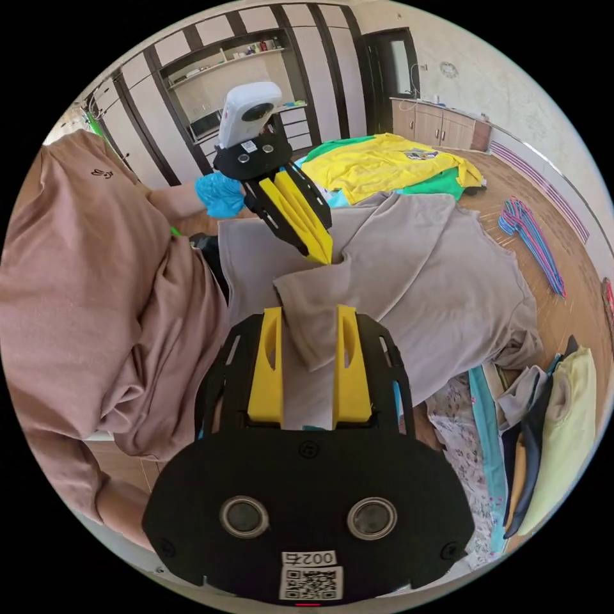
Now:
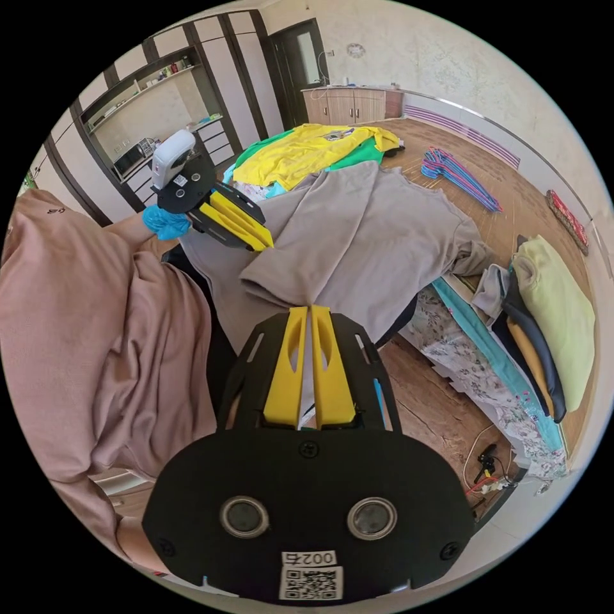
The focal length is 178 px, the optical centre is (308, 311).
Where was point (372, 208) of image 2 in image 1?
[438, 254]
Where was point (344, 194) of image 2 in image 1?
[410, 228]
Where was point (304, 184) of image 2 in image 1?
[370, 202]
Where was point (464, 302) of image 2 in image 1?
[490, 397]
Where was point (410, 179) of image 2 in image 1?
[485, 228]
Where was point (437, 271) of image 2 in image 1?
[480, 358]
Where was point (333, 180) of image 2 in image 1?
[404, 205]
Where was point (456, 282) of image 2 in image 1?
[493, 373]
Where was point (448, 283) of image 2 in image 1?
[484, 371]
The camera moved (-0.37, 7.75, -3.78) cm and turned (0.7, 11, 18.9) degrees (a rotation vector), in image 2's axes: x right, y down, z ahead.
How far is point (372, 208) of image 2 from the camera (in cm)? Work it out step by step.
Match in image 1: (438, 254)
Lens distortion: too large to triangulate
Estimated depth ≈ 42.5 cm
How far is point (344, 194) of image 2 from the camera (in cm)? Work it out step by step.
Match in image 1: (410, 228)
Lens distortion: too large to triangulate
Estimated depth ≈ 45.4 cm
